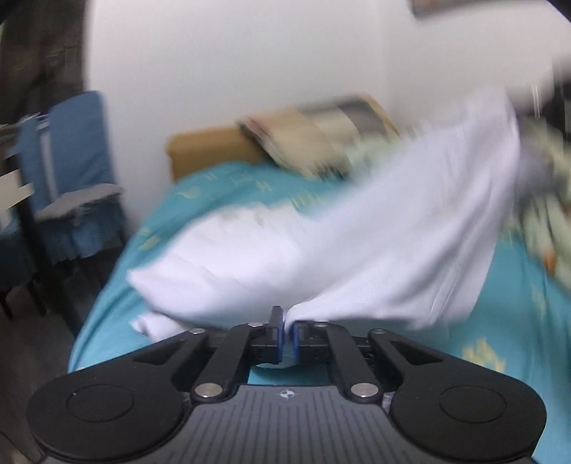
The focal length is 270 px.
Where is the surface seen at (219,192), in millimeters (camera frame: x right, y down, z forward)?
(-195, -158, 720)

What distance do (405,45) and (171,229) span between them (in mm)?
1314

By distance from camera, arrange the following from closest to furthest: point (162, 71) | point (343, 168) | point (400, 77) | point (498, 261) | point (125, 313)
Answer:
point (125, 313), point (498, 261), point (343, 168), point (162, 71), point (400, 77)

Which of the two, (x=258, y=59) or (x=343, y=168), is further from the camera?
(x=258, y=59)

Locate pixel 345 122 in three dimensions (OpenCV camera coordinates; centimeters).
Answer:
(23.8, -52.3, 100.2)

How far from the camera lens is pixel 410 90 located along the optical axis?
101.8 cm

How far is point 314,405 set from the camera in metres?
0.056

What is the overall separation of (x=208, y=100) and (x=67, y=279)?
1213 mm

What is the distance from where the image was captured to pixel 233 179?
2.828 feet

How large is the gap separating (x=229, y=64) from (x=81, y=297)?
1.295m

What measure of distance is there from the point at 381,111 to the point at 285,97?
0.458 metres

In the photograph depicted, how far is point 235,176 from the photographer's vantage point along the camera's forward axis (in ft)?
2.918

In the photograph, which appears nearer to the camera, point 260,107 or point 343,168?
point 343,168

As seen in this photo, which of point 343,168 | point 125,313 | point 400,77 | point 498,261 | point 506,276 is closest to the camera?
point 125,313

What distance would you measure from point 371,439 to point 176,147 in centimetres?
117.7

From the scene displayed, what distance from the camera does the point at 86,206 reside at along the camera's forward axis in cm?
76.8

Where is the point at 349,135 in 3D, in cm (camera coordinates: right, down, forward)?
(24.6, -45.9, 98.7)

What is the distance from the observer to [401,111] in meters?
1.137

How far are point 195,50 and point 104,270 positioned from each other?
116.5 cm

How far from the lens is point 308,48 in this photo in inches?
40.14

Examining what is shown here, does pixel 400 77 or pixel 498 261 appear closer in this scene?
pixel 498 261

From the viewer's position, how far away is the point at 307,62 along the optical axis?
105.3 cm

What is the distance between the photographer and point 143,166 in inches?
43.41
